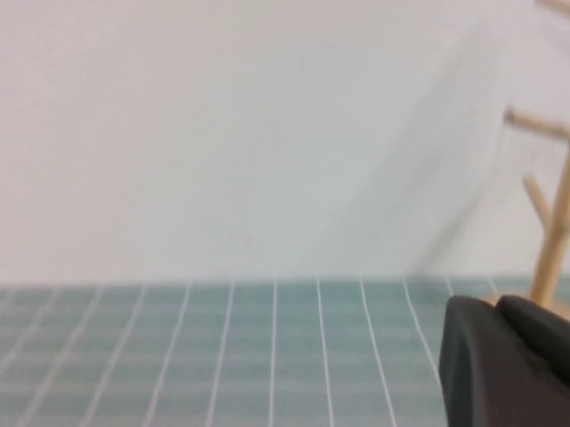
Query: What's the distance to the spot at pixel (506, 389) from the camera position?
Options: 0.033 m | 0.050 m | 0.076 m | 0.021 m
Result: 0.076 m
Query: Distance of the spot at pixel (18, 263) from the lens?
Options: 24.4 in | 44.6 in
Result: 24.4 in
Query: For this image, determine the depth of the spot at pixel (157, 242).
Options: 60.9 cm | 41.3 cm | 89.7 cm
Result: 60.9 cm
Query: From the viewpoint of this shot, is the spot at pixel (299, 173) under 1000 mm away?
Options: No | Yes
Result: Yes
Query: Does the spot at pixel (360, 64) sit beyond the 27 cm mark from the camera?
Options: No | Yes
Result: Yes
